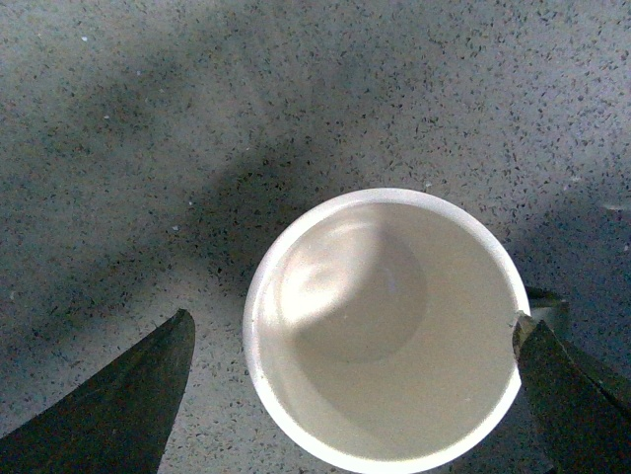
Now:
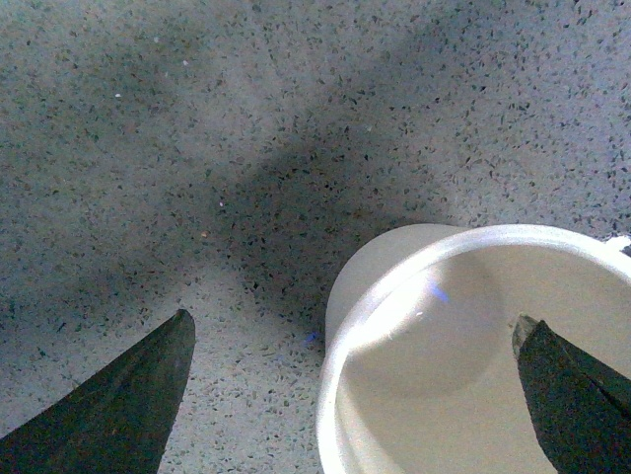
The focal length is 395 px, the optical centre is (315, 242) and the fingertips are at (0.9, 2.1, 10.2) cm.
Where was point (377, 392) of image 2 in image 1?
[324, 359]
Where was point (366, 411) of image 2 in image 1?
[316, 376]
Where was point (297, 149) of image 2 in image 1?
[252, 157]
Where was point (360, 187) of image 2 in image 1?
[304, 186]
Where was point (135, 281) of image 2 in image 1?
[118, 269]
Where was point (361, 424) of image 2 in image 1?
[312, 387]
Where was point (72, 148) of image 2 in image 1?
[68, 160]
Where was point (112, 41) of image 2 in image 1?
[103, 75]
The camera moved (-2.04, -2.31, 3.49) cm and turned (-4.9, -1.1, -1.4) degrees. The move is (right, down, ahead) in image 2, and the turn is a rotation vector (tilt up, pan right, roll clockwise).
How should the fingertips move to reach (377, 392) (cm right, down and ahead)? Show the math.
Match in image 1: (324, 359)
Lens distortion: small
With the camera's turn undone = (324, 359) rotated by (4.9, 1.1, 1.4) degrees = (329, 323)
Disparity in y = 323 - 392 = -69 px
Pixels from centre = 323 - 242 = 81 px
Depth = (focal length × move down - pixels from centre × move ahead) / disparity = (395 × (-2.31) - 81 × 3.49) / (-69) = (-912.45 - 282.69) / (-69) = -1195.14 / (-69) = 17.3 cm
Right of the camera = (x - centre x) × depth / focal length = (377 - 315) × 17.3 / 395 = 2.7 cm
Down from the camera = (y - centre y) × depth / focal length = (392 - 242) × 17.3 / 395 = 6.6 cm
From the fingertips = (right, down, depth) - fingertips = (2.7, 6.6, 17.3) - (0.9, 2.1, 10.2) = (1.8, 4.5, 7.1) cm
Would closing now pinch that exact spot? no
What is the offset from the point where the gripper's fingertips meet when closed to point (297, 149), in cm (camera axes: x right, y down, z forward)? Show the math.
Match in image 1: (252, 157)
Lens distortion: small
With the camera's turn undone = (252, 157) rotated by (4.9, 1.1, 1.4) degrees = (261, 120)
Disparity in x = 261 - 297 = -36 px
Pixels from centre = 261 - 315 = -54 px
Depth = (focal length × move right - pixels from centre × move ahead) / disparity = (395 × (-2.04) - (-54) × 3.49) / (-36) = (-805.8 - (-188.46)) / (-36) = -617.34 / (-36) = 17.1 cm
Right of the camera = (x - centre x) × depth / focal length = (297 - 315) × 17.1 / 395 = -0.8 cm
Down from the camera = (y - centre y) × depth / focal length = (149 - 242) × 17.1 / 395 = -4.0 cm
From the fingertips = (right, down, depth) - fingertips = (-0.8, -4.0, 17.1) - (0.9, 2.1, 10.2) = (-1.7, -6.1, 6.9) cm
Would closing now pinch that exact spot? no
